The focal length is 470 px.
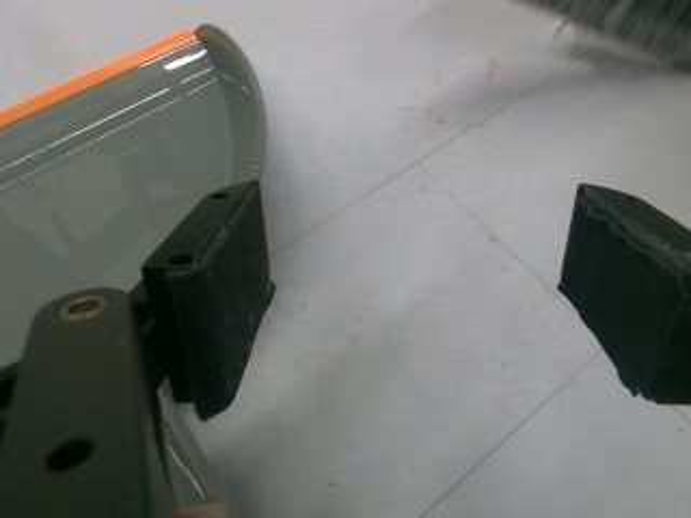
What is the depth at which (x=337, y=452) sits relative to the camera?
0.133 meters

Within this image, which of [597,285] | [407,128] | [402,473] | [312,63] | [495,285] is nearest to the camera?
[597,285]

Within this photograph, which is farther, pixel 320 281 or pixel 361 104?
pixel 361 104

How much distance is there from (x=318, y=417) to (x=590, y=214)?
0.304ft

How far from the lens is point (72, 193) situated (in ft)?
0.611

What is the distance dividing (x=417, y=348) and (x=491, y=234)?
0.050 metres

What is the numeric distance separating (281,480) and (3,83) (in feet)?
0.696

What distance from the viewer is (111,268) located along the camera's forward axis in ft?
0.554

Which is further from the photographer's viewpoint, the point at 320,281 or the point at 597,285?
the point at 320,281

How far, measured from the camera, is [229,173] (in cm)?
18.4

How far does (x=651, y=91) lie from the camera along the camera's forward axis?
0.185 m

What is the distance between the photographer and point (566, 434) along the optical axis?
128 millimetres

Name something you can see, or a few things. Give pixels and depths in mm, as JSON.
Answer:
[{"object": "grey dustpan", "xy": [61, 195], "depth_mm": 186}]

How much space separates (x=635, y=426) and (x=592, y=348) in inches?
0.97

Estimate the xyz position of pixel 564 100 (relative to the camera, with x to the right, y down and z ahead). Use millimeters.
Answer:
(92, -67, 189)

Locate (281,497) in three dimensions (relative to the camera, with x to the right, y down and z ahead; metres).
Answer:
(-0.017, 0.065, 0.129)

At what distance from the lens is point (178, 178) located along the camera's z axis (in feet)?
0.608

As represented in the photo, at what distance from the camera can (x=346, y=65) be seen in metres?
0.209
